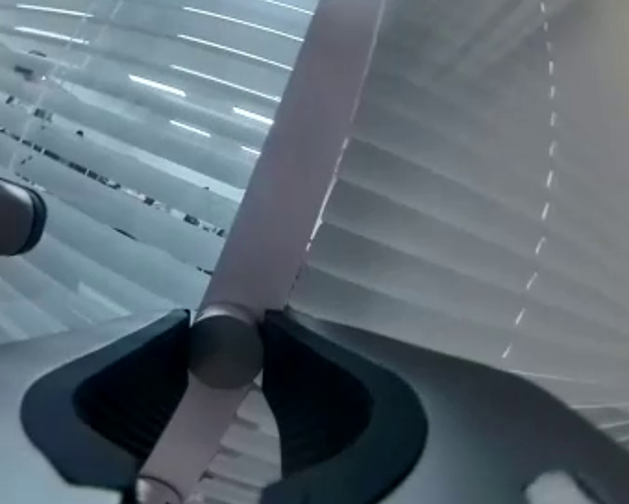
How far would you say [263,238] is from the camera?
11.3 cm

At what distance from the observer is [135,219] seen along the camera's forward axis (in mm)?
132

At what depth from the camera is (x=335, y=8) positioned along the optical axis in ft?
0.360

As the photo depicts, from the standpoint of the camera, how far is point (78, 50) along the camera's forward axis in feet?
0.353

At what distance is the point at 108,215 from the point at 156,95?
78 mm

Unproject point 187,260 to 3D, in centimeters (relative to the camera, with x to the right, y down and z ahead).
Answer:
(-6.6, 0.7, 14.1)

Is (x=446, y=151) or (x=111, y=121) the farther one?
(x=446, y=151)

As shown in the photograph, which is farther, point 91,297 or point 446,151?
point 446,151

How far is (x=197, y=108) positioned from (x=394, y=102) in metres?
0.118

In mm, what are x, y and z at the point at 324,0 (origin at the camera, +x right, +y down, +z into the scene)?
(14, -125, 110)

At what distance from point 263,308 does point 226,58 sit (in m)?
0.141

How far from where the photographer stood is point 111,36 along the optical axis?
11.2cm

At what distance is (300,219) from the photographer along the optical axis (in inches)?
4.63

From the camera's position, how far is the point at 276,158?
4.43 inches

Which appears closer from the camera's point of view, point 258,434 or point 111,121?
point 111,121

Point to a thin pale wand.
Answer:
(180, 447)

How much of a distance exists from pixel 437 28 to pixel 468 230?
13.6cm

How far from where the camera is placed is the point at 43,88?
10.5 cm
